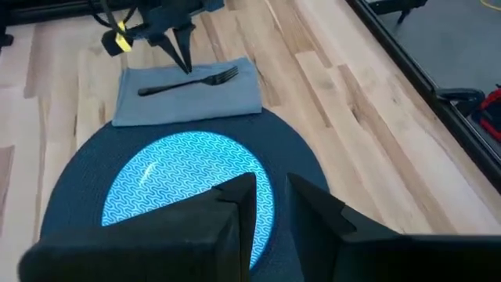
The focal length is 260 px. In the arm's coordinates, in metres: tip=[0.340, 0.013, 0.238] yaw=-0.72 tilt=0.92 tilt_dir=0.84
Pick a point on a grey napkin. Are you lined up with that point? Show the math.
Grey napkin: pixel (212, 103)
Where the gripper would land if lowered vertically: (255, 262)
Offset right in the image ≈ -0.069 m
Offset up in the image ≈ 0.238 m
Image right, in the arm's axes = (cos(yaw), sin(yaw)) = (cos(-0.72), sin(-0.72)) = (0.752, -0.659)
Image up, in the arm's axes = (-sin(yaw), cos(yaw)) = (0.659, 0.752)
Move = offset right × image right + offset up × image up = -0.069 × (0.752, -0.659) + 0.238 × (0.659, 0.752) = (0.105, 0.224) m
Target = tip + move = (0.340, 0.013) + (0.105, 0.224) = (0.445, 0.237) m
Length of the move = √(0.105² + 0.224²) = 0.247 m
Lined up (within 0.02 m)? 0.247 ≥ 0.02, so no
